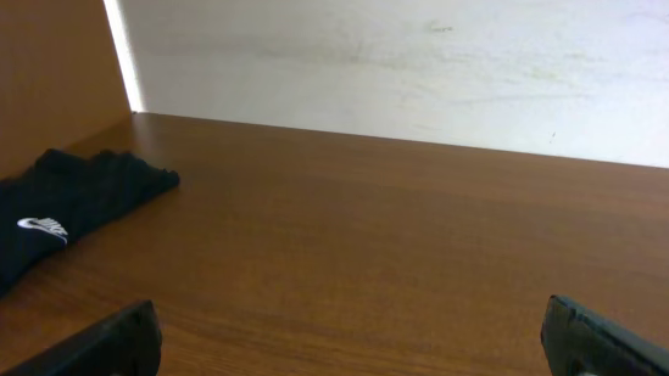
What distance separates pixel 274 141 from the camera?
62.7 centimetres

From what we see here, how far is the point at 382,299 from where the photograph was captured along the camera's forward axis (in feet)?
1.10

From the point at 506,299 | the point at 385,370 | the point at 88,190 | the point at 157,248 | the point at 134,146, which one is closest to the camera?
the point at 385,370

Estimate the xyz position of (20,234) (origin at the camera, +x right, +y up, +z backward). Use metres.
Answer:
(-0.285, -0.042, -0.372)

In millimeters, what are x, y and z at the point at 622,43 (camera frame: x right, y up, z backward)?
(371, 187, -483)

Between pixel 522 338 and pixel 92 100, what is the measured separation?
68.0 centimetres

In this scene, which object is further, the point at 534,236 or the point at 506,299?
the point at 534,236

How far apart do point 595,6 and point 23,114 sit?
75.9 cm

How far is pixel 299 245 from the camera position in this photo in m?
0.40

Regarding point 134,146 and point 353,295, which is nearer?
point 353,295

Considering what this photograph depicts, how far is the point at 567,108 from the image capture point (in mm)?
540

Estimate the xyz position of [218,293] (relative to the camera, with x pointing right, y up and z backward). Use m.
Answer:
(-0.099, -0.091, -0.347)

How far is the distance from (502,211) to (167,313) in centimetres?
35.8

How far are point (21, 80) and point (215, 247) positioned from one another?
0.38m

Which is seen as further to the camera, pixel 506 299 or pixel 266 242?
pixel 266 242

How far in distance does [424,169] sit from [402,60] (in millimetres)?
167

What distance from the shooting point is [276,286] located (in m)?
0.35

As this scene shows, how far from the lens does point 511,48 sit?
0.52 meters

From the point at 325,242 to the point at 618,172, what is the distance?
42.9cm

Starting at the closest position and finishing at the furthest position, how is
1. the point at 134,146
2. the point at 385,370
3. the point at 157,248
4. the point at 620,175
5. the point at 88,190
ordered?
the point at 385,370
the point at 157,248
the point at 88,190
the point at 620,175
the point at 134,146

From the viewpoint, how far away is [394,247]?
396 mm

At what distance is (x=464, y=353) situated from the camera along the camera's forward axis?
11.36 inches

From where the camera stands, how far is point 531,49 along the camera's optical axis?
51.6 cm
